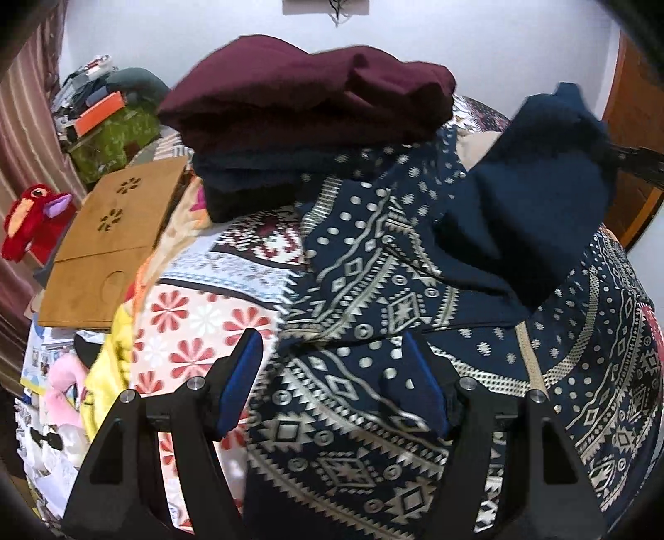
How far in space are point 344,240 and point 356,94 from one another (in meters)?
0.133

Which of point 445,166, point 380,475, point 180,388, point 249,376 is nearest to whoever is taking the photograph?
point 180,388

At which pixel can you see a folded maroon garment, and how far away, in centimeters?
(307, 104), 16.7 centimeters

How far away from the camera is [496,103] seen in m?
1.081

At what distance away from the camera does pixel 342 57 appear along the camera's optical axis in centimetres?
14.9

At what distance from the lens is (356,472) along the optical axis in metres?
0.132

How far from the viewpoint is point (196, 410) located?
0.060m

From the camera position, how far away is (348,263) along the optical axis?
0.215 m

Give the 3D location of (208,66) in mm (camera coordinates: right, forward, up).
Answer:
(-111, 154, 180)

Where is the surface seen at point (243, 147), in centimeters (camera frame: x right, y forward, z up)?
(-8.1, 20.3, 10.9)

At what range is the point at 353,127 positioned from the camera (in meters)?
0.206

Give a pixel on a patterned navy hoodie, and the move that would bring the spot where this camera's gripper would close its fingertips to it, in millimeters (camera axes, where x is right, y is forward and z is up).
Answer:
(374, 416), offset (29, 24, -68)

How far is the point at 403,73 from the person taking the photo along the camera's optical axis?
0.171 metres

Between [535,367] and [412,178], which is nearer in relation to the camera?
[535,367]

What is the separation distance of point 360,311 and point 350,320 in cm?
1.0

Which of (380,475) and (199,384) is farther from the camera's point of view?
(380,475)

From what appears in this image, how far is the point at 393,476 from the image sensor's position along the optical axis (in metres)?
0.128

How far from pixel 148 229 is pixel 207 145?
0.339 metres

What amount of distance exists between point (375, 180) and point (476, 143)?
0.648 feet
